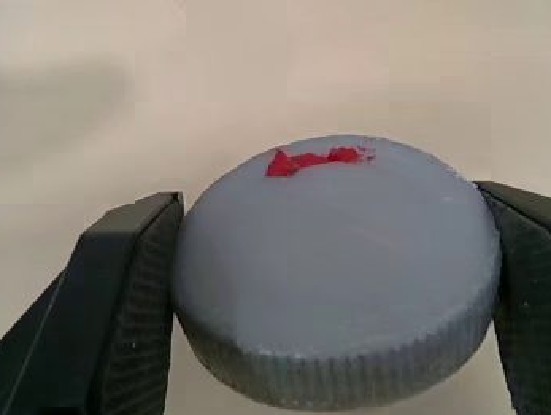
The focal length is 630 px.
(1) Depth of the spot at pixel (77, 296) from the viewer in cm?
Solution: 6.9 centimetres
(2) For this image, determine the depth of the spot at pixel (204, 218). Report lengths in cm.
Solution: 9.5 centimetres
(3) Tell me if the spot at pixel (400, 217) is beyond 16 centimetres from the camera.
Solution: no
